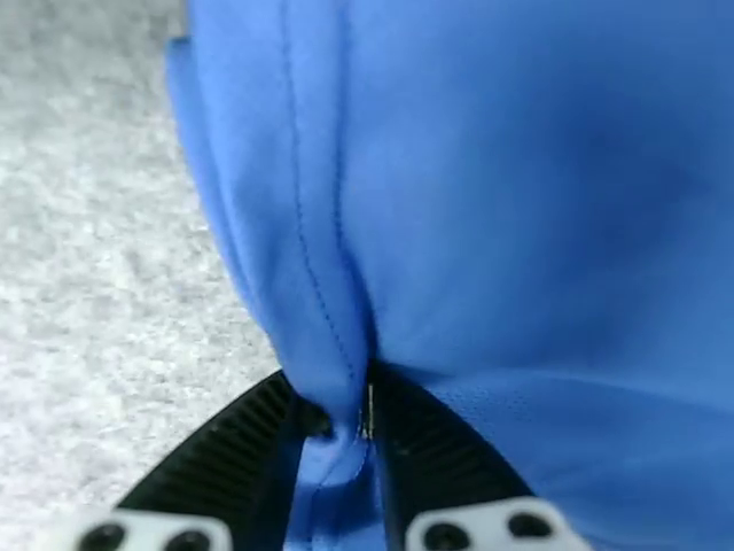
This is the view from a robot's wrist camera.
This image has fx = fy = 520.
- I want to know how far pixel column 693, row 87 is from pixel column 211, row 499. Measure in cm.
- Approximately 10 centimeters.
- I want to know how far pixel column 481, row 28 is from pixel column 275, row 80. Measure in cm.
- Approximately 3 centimeters.
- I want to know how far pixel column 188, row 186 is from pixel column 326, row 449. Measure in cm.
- Approximately 7 centimeters.
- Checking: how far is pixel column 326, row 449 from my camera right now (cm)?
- Approximately 12 centimeters.
